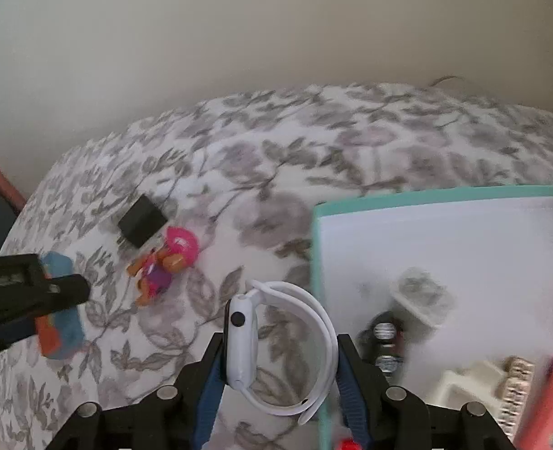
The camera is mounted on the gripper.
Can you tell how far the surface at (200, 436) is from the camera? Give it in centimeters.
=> That's 6 cm.
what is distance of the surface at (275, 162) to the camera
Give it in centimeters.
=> The depth is 31 cm.
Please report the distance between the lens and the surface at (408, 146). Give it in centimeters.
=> The depth is 28 cm.
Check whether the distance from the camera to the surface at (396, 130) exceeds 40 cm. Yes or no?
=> no
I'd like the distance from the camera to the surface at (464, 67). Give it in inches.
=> Approximately 13 in.
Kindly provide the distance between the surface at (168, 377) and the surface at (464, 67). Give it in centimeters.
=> My estimate is 57 cm.
